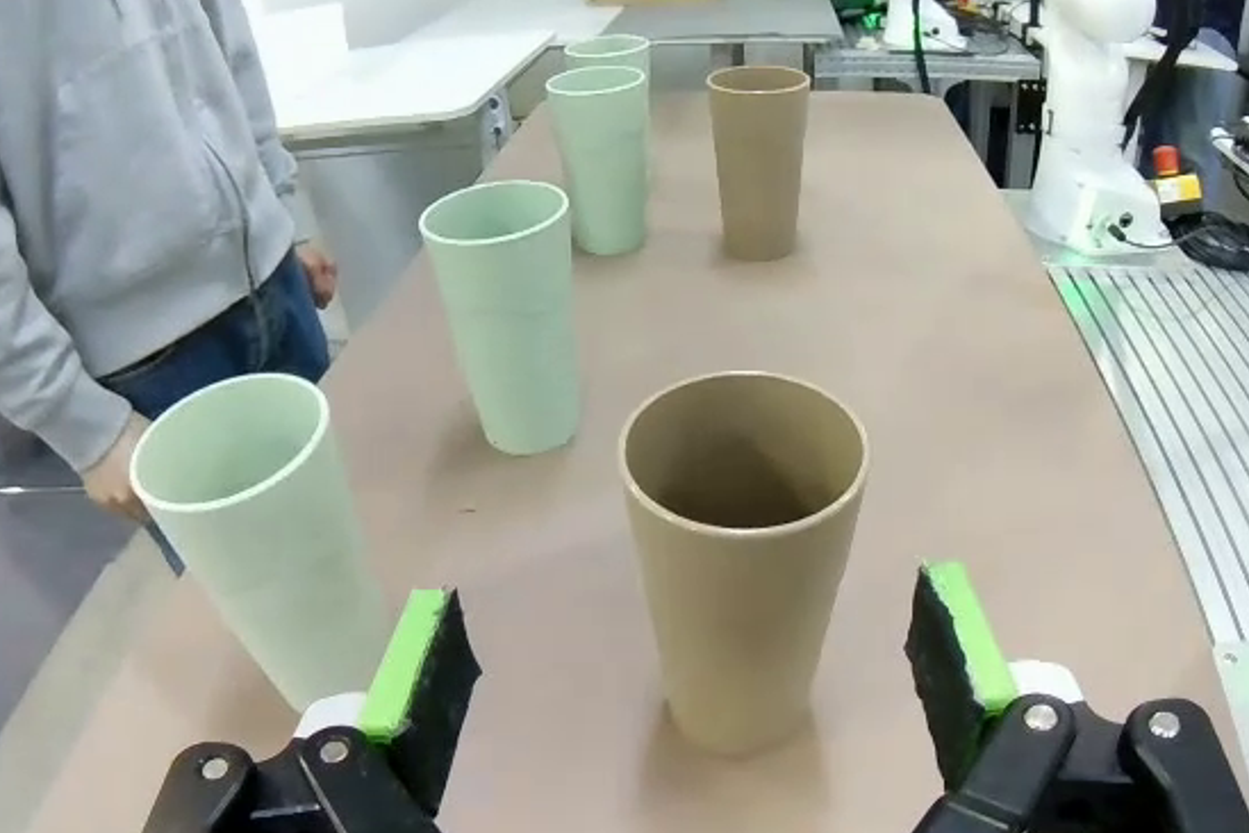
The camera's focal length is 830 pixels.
Exceeds 5 centimetres in width: the tan cup @ (745, 551)? True or false?

True

camera to the tan cup @ (745, 551) distance pls

About 24.8 centimetres

